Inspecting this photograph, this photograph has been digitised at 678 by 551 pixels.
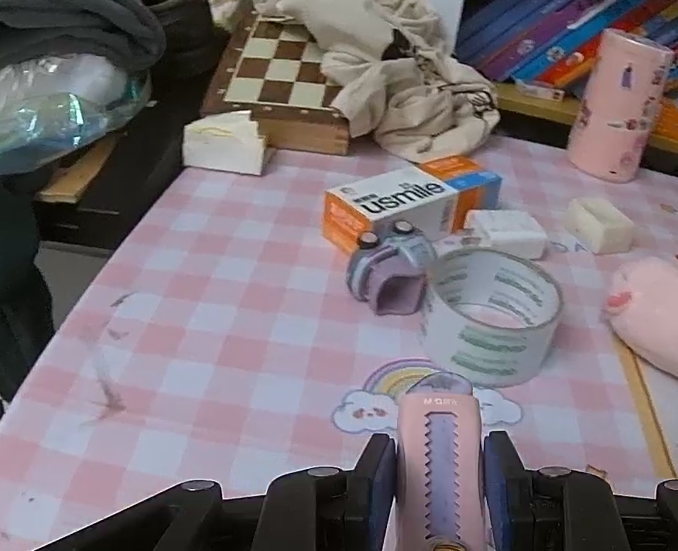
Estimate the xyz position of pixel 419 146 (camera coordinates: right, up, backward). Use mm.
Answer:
(79, 131, -573)

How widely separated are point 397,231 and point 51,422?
9.60 inches

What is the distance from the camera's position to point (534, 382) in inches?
13.04

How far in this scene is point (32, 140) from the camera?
1.216 ft

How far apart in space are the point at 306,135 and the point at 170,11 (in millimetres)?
195

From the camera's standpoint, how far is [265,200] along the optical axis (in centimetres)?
48.1

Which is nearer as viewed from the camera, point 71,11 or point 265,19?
point 71,11

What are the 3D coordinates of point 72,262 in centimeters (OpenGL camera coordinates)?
(-23.4, 1.3, -46.8)

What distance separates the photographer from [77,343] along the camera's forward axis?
13.03 inches

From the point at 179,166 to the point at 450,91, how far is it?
0.290 metres

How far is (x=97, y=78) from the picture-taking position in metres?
0.443

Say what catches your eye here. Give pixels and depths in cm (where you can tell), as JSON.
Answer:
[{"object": "purple toy", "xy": [389, 268], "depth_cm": 35.6}, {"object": "pink checked table", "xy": [211, 268], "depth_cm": 39.9}, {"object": "pink utility knife", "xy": [441, 485], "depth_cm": 13.1}, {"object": "tape roll", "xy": [494, 319]}, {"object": "chessboard", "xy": [281, 75], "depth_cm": 55.2}, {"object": "usmile box", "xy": [412, 203], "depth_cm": 41.4}]

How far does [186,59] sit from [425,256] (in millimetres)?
356

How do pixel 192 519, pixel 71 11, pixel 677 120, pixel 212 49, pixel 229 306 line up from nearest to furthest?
1. pixel 192 519
2. pixel 229 306
3. pixel 71 11
4. pixel 212 49
5. pixel 677 120

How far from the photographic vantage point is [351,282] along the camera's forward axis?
36.9cm

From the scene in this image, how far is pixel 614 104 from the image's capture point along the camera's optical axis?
54.7 cm

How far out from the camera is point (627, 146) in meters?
0.567
